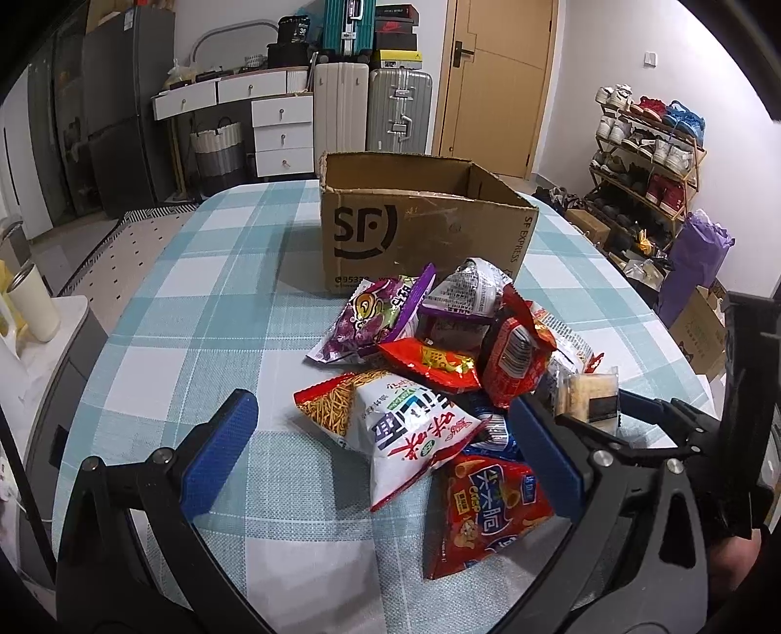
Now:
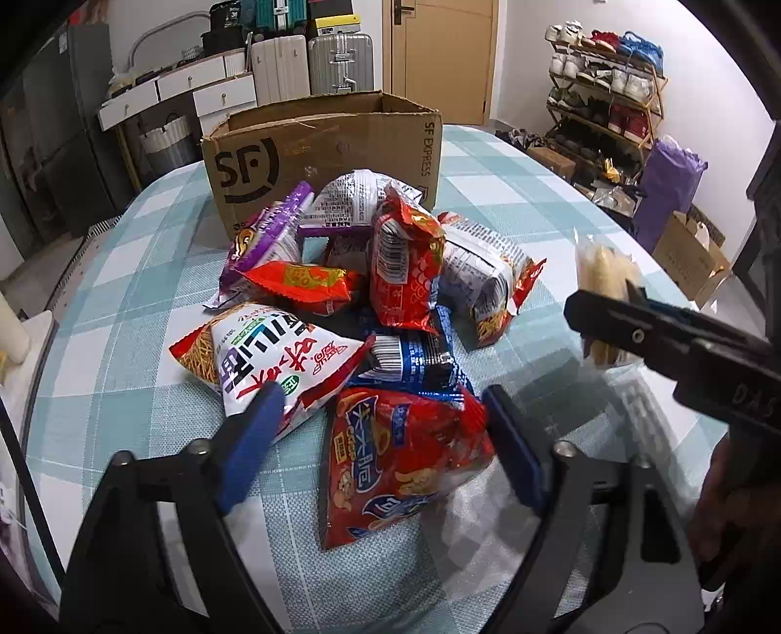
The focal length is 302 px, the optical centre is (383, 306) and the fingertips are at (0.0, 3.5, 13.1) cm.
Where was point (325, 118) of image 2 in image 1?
[447, 198]
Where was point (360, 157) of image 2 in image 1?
[468, 240]
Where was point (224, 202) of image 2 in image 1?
[332, 254]
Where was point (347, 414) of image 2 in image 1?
[470, 476]
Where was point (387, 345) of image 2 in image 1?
[496, 422]
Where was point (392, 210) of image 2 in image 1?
[518, 315]
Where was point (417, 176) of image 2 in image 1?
[507, 261]
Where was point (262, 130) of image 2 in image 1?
[387, 197]
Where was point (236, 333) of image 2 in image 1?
[390, 399]
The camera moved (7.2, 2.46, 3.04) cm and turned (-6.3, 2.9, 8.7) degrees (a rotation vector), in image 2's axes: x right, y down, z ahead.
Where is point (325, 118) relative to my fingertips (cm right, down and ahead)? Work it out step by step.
Match in image 1: (447, 198)
Lens distortion: too large to triangulate
Depth by eye ≈ 20.0 cm
Right of the camera ≈ -4.5 cm
Down from the camera ≈ -14.7 cm
From the fingertips = (right, down, depth) − fingertips = (-4.5, -14.7, 20.0) − (0.0, 3.5, 13.1) = (-4.5, -18.2, 6.9) cm
If I closed now, would that point be between the fingertips? no
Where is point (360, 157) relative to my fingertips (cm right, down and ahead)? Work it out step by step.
Match in image 1: (468, 240)
Lens distortion: too large to triangulate
Depth by eye ≈ 23.5 cm
Right of the camera ≈ -2.0 cm
Down from the camera ≈ -12.7 cm
From the fingertips = (right, down, depth) − fingertips = (-2.0, -12.7, 23.5) − (0.0, 3.5, 13.1) = (-2.0, -16.2, 10.4) cm
If I closed now, would that point be between the fingertips? no
